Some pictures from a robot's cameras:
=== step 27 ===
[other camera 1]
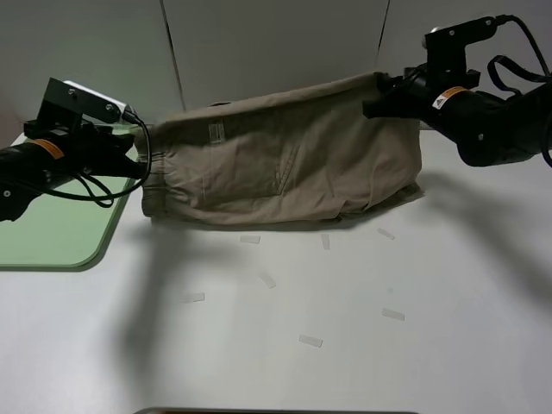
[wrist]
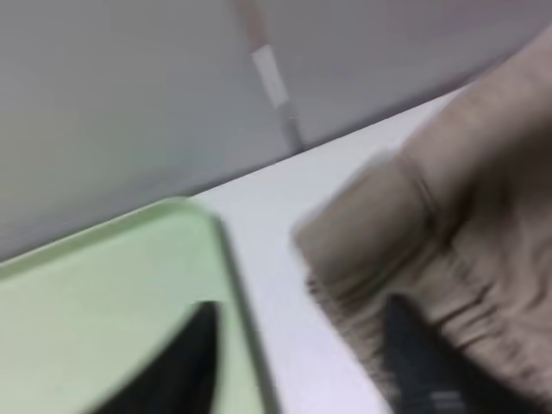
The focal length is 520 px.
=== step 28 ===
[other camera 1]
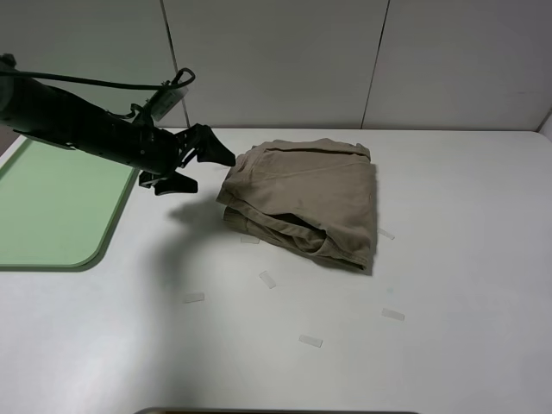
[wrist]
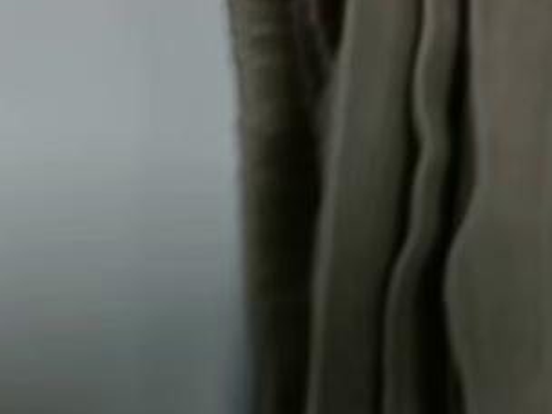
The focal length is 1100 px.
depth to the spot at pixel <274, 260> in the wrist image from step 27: 31 cm.
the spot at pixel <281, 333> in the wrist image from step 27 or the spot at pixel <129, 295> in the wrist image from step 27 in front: The spot at pixel <281, 333> in the wrist image from step 27.
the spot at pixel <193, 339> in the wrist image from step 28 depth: 18 cm.
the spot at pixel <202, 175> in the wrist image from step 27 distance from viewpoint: 39 cm.
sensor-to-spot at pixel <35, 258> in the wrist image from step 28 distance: 17 cm.
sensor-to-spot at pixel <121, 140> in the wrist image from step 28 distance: 18 cm.
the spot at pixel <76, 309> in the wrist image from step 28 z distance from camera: 17 cm.
